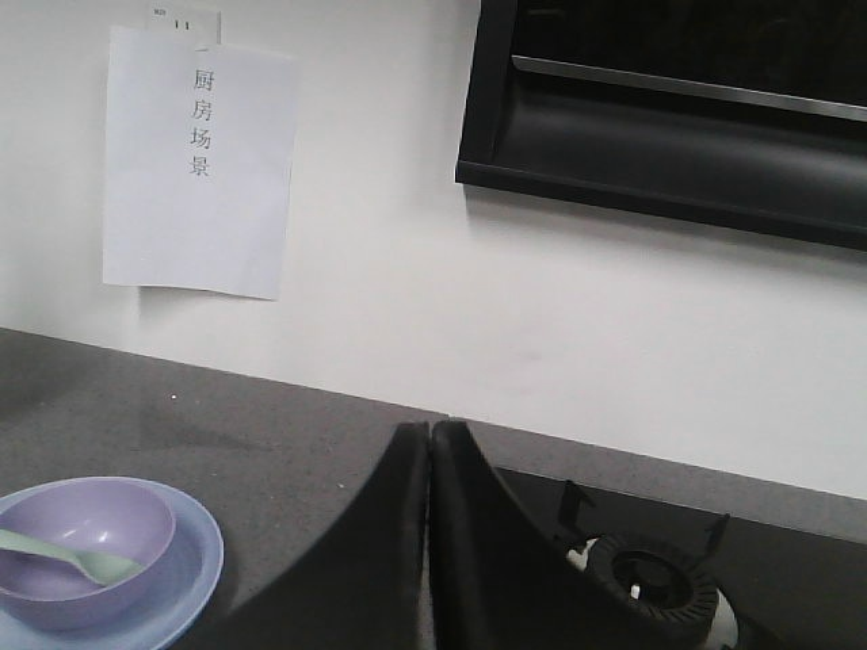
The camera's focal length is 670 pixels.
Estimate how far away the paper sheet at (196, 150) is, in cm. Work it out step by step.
Actual size ≈ 28.1 cm
Edge pixels: (185, 286), (205, 48)
Size in the image = √((205 − 185)² + (286 − 48)²) = 239 px
Distance from the camera = focal length × actual size / size in the image = 670 × 28.1 / 239 = 78.8 cm
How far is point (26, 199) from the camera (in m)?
0.844
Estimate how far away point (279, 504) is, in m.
0.640
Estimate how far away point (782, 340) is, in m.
0.779
